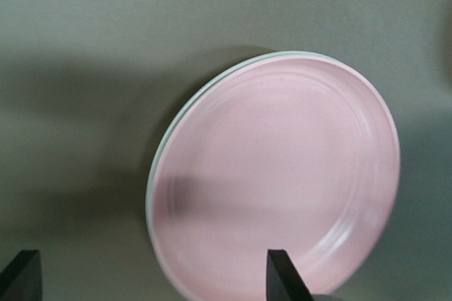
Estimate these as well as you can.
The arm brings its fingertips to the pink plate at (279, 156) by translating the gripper 8.6 cm right, 1.9 cm up and 12.7 cm forward.
